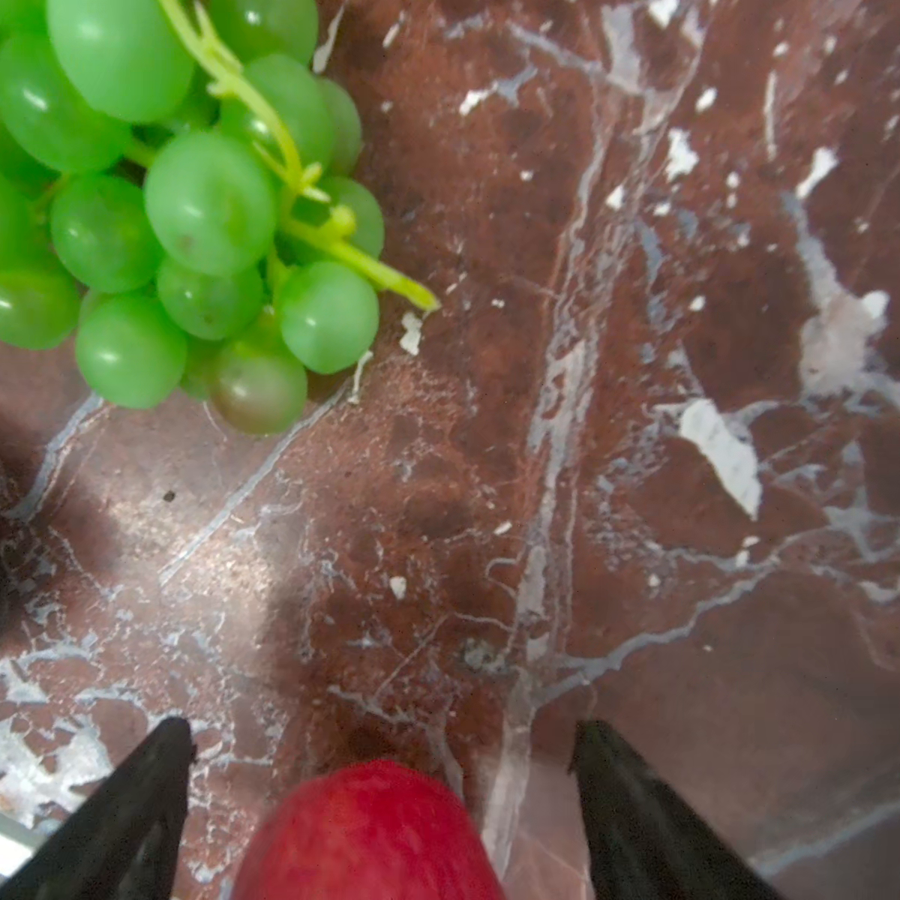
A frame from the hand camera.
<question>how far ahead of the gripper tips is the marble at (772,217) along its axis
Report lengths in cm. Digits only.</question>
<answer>6</answer>
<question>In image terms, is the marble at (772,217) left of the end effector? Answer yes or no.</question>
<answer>no</answer>
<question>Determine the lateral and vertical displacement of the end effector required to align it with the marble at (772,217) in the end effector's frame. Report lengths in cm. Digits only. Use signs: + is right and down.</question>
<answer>[9, -8]</answer>
